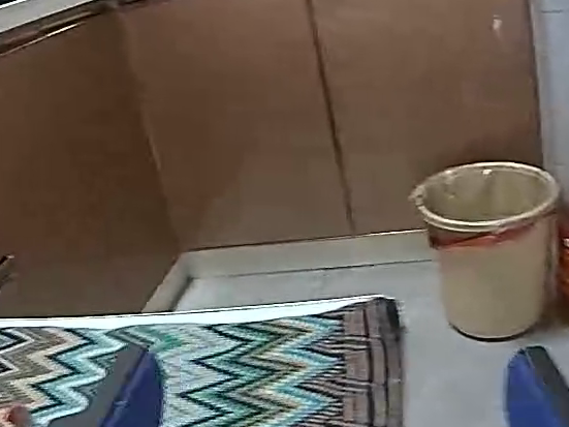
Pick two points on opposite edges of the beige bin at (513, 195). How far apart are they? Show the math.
Actual size ≈ 22.3 cm
Edges: (437, 265), (552, 231)
Size in the image = √((552 - 437)² + (265 - 231)²) = 120 px
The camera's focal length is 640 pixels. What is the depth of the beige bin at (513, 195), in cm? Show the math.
Depth = focal length · actual size / size in the image = 640 · 22.3 / 120 = 118.9 cm
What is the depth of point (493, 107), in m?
1.351
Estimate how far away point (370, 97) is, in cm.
138.0
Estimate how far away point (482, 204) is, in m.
1.292
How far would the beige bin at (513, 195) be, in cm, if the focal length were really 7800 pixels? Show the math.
Depth = focal length · actual size / size in the image = 7800 · 22.3 / 120 = 1449.5 cm
